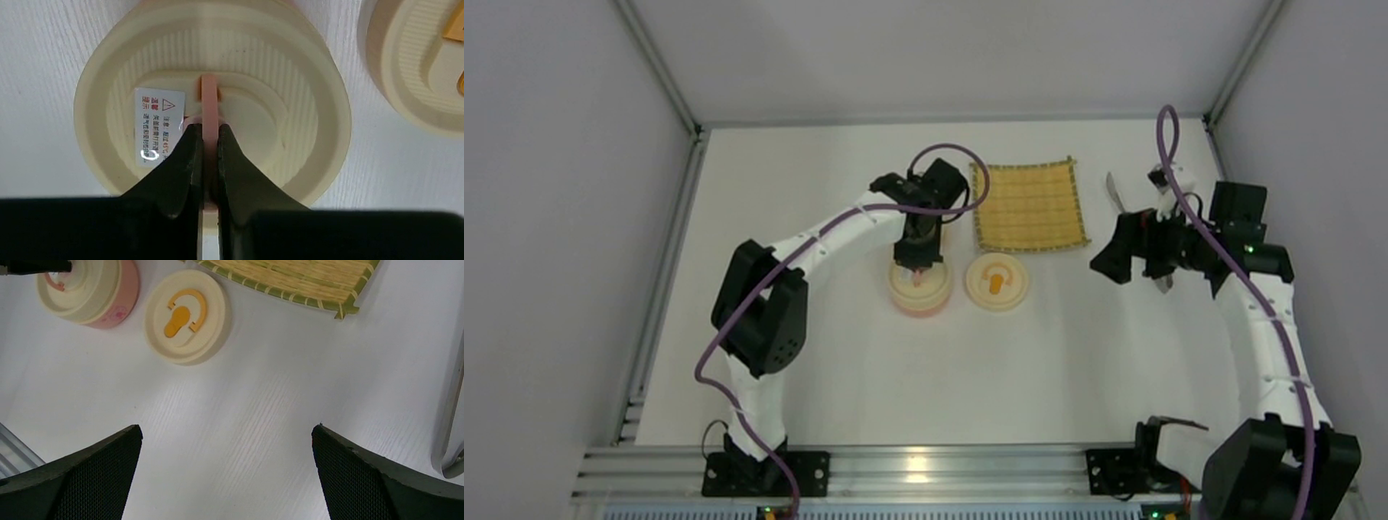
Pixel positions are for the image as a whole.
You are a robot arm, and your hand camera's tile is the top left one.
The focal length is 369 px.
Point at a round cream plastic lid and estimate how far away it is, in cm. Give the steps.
Position in the image: (277, 129)
Edge pixels: (80, 76), (347, 92)
Size in pixels = √((347 - 80)² + (92 - 76)²) = 267 px
Actual size ≈ 10.6 cm
Depth = focal length · actual size / size in pixels = 369 · 10.6 / 267 = 14.6 cm
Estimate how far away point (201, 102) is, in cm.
14.6
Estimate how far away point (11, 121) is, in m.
0.242
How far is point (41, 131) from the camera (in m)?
0.244
